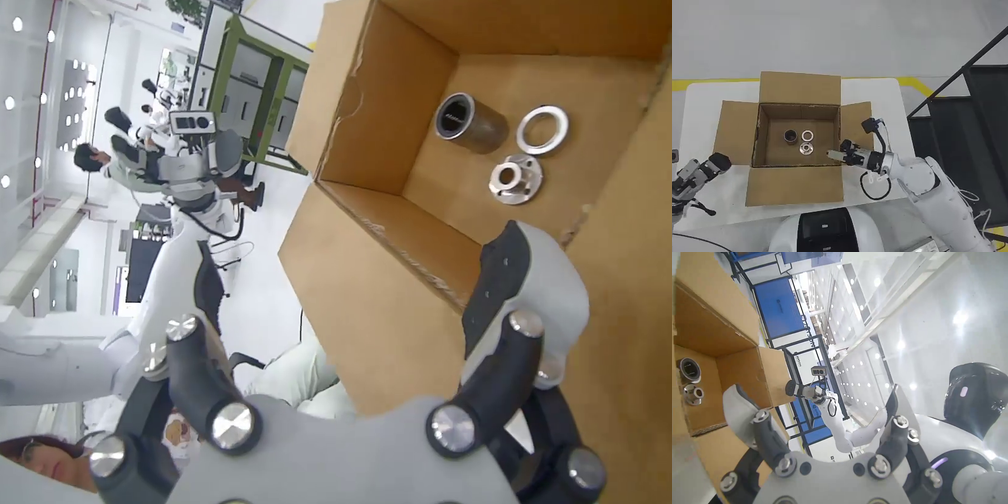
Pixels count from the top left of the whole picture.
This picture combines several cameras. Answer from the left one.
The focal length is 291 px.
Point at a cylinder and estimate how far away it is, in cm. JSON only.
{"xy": [473, 124], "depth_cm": 30.1}
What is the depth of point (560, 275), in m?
0.073
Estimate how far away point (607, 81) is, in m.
0.249
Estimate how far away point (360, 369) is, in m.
0.243
